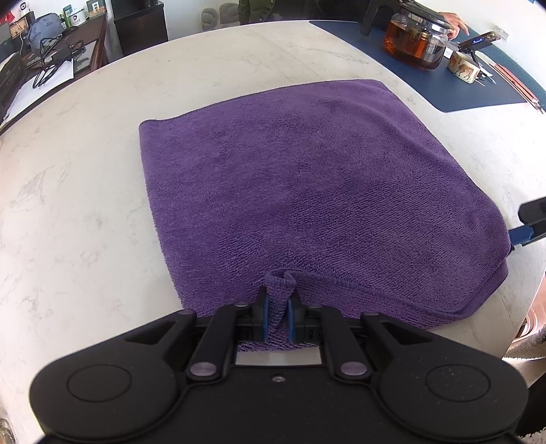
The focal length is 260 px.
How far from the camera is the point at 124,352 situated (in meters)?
0.058

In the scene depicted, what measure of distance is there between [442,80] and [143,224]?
579 mm

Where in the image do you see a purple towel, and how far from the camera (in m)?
(300,191), 0.202 m

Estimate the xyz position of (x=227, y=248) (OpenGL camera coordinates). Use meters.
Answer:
(-0.036, -0.009, -0.174)

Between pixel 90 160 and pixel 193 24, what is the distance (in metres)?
1.804

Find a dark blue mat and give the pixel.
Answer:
(478, 92)

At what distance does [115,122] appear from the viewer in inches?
9.63

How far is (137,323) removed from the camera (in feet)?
0.509

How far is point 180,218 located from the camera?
182mm

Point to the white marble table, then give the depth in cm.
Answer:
(68,204), 19.1 cm

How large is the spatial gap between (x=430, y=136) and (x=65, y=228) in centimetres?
42.0

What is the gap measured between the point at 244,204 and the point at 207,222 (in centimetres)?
3.1

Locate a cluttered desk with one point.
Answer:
(51, 61)

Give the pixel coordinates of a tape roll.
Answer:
(463, 68)

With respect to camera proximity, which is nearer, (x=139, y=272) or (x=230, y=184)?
(x=139, y=272)

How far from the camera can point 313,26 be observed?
425mm

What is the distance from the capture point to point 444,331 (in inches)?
6.48

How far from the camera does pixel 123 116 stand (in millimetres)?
250

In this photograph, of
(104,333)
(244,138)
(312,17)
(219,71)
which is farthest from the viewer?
(312,17)

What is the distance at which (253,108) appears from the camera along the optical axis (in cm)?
25.2

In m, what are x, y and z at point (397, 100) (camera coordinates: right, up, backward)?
(0.163, 0.185, -0.288)

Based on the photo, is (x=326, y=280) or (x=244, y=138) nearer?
(x=326, y=280)
